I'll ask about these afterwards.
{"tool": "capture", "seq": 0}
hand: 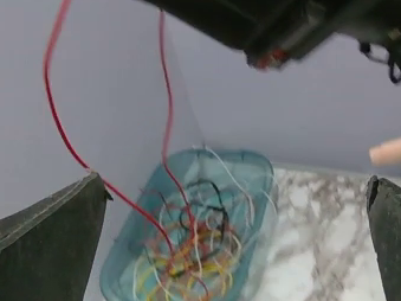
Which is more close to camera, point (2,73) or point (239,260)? point (2,73)
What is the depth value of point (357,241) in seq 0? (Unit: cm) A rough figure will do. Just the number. 81
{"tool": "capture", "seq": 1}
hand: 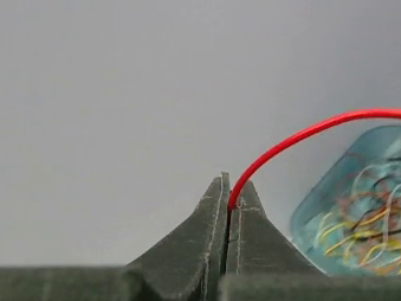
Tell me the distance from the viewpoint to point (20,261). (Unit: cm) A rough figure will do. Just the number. 60
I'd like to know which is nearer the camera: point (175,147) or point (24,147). point (24,147)
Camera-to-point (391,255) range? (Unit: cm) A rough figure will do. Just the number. 78
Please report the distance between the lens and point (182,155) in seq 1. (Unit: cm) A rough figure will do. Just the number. 68
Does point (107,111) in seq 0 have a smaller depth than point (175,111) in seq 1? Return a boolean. false
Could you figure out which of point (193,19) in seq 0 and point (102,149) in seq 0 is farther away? point (102,149) in seq 0
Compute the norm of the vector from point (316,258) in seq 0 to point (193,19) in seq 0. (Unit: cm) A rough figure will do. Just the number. 66
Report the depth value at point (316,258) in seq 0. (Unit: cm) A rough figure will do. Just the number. 81
